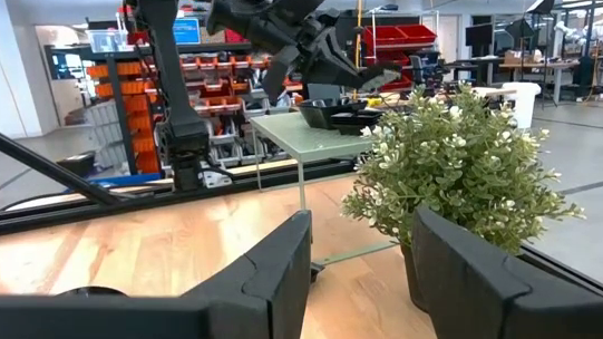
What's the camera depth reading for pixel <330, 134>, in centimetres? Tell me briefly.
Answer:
Seen from the camera, pixel <330, 134> lies at a depth of 50 cm.
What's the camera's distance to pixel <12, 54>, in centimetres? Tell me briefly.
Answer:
The camera is separated from pixel <12, 54> by 436 cm.
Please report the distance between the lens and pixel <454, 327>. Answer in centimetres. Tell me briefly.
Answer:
Pixel <454, 327> is at a depth of 8 cm.
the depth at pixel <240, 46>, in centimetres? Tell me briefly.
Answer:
The z-distance from the camera to pixel <240, 46> is 214 cm.
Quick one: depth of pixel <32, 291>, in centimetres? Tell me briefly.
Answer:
Along the camera's viewing axis, pixel <32, 291> is 47 cm out.
